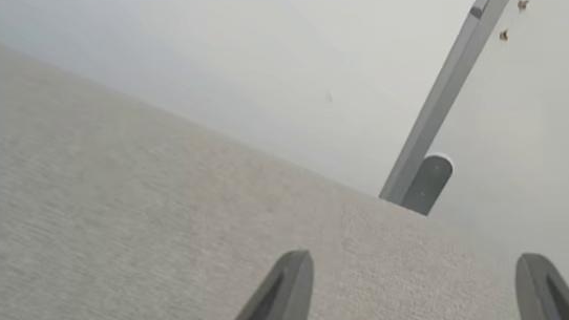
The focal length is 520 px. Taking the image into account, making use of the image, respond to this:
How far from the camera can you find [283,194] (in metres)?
0.396

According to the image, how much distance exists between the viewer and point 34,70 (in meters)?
0.433

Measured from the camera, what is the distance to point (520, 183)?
2.130ft

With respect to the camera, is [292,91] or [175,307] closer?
[175,307]

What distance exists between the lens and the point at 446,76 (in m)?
0.551

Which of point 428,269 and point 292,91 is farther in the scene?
point 292,91

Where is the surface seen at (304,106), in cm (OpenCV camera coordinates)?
(2.5, -6.2, 61.7)

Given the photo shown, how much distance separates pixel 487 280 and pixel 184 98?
16.64 inches

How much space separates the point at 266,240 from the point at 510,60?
0.377m

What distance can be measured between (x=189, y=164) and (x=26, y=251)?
11.7 cm

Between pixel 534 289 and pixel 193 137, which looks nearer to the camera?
pixel 534 289

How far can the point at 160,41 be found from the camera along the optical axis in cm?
61.7

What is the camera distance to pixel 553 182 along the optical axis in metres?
0.639

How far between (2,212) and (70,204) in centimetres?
3.4

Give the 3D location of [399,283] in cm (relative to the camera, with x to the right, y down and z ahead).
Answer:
(8.1, 8.9, 35.9)

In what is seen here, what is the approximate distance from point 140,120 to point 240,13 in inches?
7.90

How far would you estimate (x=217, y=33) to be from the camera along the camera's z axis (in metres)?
0.590

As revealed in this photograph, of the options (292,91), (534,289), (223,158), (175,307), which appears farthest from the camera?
(292,91)

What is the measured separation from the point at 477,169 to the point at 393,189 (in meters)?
0.116

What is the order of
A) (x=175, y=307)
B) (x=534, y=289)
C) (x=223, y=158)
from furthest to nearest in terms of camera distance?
(x=223, y=158)
(x=175, y=307)
(x=534, y=289)

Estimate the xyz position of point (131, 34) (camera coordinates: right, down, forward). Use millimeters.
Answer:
(-163, -138, 623)

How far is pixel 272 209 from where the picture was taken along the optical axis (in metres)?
0.382

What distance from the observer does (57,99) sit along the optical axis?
41.5 cm
